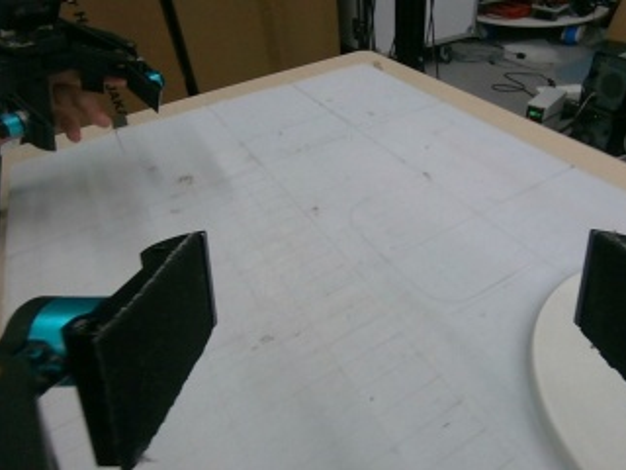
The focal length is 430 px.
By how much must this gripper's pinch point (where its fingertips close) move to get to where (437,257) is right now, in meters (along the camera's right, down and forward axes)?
(0.080, 0.011, 0.219)

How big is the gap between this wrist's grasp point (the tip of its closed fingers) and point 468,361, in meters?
0.181

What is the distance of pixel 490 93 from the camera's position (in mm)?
2046

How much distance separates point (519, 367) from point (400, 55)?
1.445 meters

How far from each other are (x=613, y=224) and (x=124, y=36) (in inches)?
71.52

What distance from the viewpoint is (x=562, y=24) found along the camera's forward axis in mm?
2397

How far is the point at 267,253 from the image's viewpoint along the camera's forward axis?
359 millimetres

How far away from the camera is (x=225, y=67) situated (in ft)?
6.181

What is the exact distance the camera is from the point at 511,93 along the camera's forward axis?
6.628 ft

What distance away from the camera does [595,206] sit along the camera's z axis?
13.84 inches

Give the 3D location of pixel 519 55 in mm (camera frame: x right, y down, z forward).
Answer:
(1205, -1047, 2375)

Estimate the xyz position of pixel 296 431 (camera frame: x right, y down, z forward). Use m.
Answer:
(-0.009, 0.111, 0.240)

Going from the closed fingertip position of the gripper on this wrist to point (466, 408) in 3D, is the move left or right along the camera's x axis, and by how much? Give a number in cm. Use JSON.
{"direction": "right", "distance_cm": 6.9}

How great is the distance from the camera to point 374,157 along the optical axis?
1.496 ft

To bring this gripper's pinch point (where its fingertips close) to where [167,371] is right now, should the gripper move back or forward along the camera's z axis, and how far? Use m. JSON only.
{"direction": "back", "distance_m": 0.033}

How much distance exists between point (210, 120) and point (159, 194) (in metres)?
0.166

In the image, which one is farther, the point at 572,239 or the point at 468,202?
the point at 468,202

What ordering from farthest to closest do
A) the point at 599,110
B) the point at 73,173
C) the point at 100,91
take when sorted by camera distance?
the point at 599,110
the point at 73,173
the point at 100,91

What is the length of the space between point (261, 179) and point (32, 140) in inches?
7.67

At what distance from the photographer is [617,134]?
1.445 meters

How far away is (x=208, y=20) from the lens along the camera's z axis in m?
1.755

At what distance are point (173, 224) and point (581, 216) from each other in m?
0.364

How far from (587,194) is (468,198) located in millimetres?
108

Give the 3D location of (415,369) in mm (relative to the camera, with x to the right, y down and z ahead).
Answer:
(64, 83, 259)

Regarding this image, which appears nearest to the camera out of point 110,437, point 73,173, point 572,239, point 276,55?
point 110,437

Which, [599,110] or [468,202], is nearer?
[468,202]
